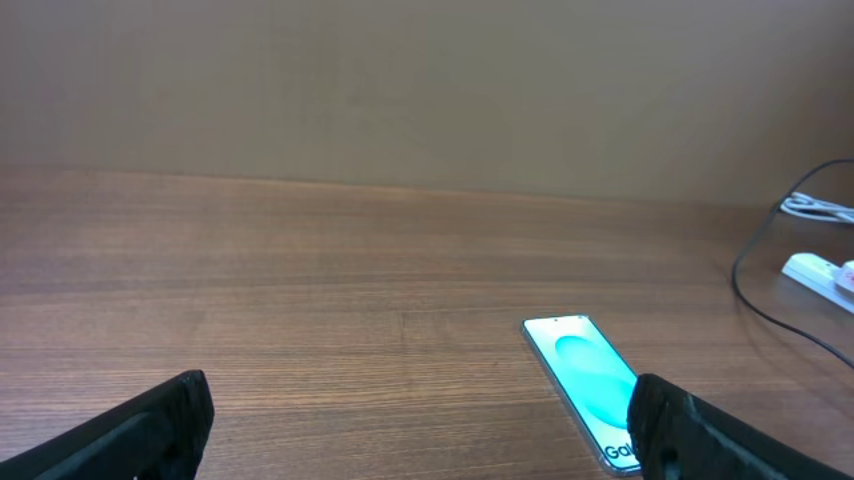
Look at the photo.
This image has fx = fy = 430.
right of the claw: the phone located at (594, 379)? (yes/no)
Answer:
Yes
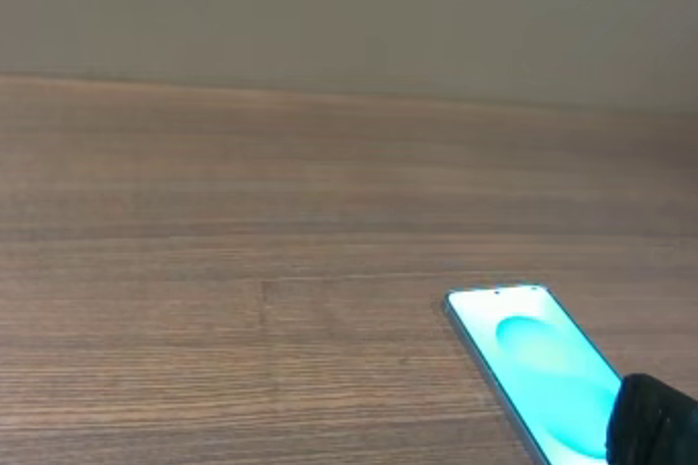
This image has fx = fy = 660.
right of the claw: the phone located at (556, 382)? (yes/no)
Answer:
Yes
